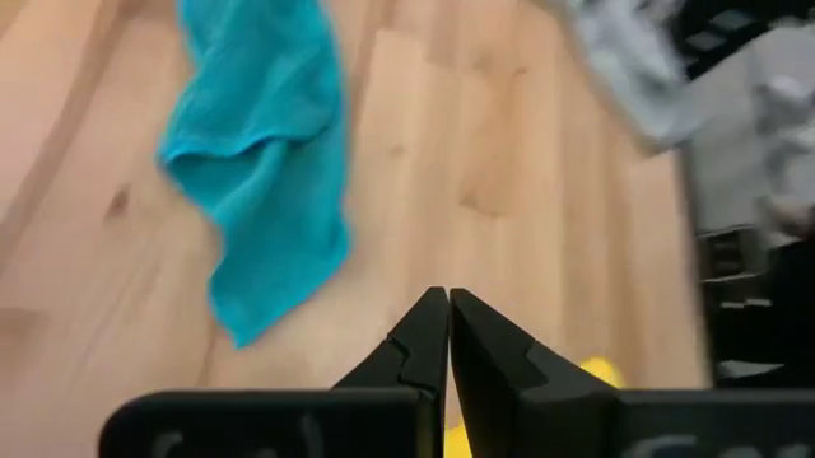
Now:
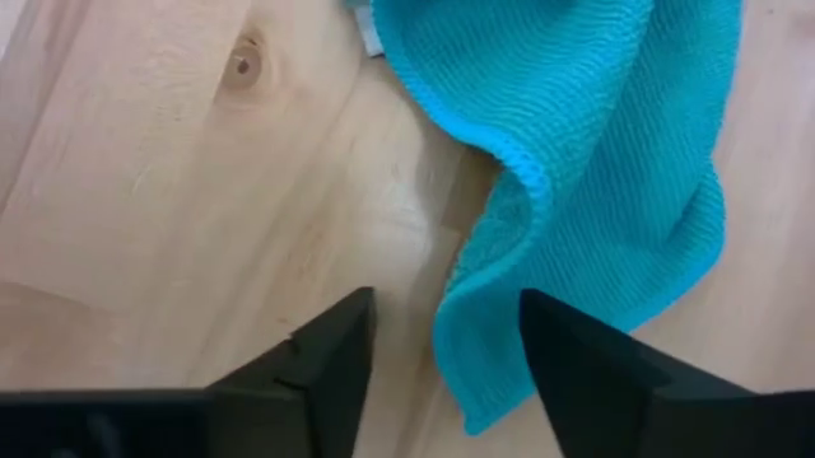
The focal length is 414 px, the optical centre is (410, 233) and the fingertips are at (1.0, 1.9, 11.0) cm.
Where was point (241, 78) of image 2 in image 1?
[117, 209]
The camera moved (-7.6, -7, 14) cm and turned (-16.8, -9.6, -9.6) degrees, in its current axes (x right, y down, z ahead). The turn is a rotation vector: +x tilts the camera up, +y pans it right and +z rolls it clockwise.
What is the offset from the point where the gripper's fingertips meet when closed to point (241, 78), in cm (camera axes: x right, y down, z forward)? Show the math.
In image 1: (117, 209)
Lens distortion: small, but the shift is too small to rely on once the turn is undone
Estimated depth ≈ 9.7 cm
Right of the camera = (x - centre x) · depth / focal length = (241 - 410) · 9.7 / 414 = -4.0 cm
Down from the camera = (y - centre y) · depth / focal length = (78 - 233) · 9.7 / 414 = -3.6 cm
From the fingertips = (right, down, depth) - fingertips = (-4.0, -3.6, 9.7) - (1.0, 1.9, 11.0) = (-5.0, -5.5, -1.3) cm
If I closed now, would that point be between the fingertips? no
